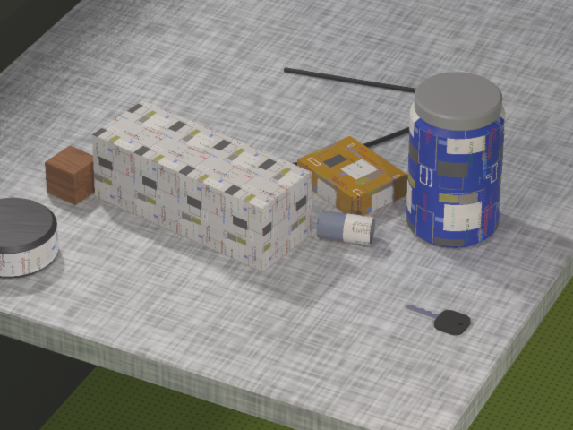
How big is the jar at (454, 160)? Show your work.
Actual size: about 16.0 cm
Opposite edges: (449, 247), (460, 72)
Size in pixels = sqrt((460 - 449)^2 + (247 - 72)^2) = 175 px
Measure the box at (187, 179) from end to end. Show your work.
Actual size: about 22.1 cm
Opposite edges: (92, 139), (311, 231)
Size in pixels = sqrt((311 - 92)^2 + (231 - 139)^2) = 238 px
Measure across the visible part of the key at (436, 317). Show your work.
Actual size: about 6.0 cm
Opposite edges: (405, 307), (467, 327)
Size in pixels = sqrt((467 - 405)^2 + (327 - 307)^2) = 65 px
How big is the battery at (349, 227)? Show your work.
Actual size: about 5.3 cm
Opposite edges: (317, 223), (373, 231)
Size in pixels = sqrt((373 - 317)^2 + (231 - 223)^2) = 57 px
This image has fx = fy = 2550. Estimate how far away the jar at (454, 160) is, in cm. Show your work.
Distance = focal length * actual size / size in pixels = 2550 * 16.0 / 175 = 233.1 cm
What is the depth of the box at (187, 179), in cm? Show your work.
Distance = focal length * actual size / size in pixels = 2550 * 22.1 / 238 = 236.8 cm
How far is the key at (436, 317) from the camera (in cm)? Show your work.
Distance = focal length * actual size / size in pixels = 2550 * 6.0 / 65 = 235.4 cm
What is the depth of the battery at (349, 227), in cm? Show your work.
Distance = focal length * actual size / size in pixels = 2550 * 5.3 / 57 = 237.1 cm
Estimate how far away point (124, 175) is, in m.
2.362
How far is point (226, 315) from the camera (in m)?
2.255
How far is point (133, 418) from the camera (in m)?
3.084
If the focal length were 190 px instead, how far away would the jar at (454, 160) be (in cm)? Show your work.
Distance = focal length * actual size / size in pixels = 190 * 16.0 / 175 = 17.4 cm
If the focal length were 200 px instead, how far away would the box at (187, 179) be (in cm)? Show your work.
Distance = focal length * actual size / size in pixels = 200 * 22.1 / 238 = 18.6 cm
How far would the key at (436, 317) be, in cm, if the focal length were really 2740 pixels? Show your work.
Distance = focal length * actual size / size in pixels = 2740 * 6.0 / 65 = 252.9 cm
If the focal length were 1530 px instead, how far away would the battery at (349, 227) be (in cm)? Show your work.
Distance = focal length * actual size / size in pixels = 1530 * 5.3 / 57 = 142.3 cm
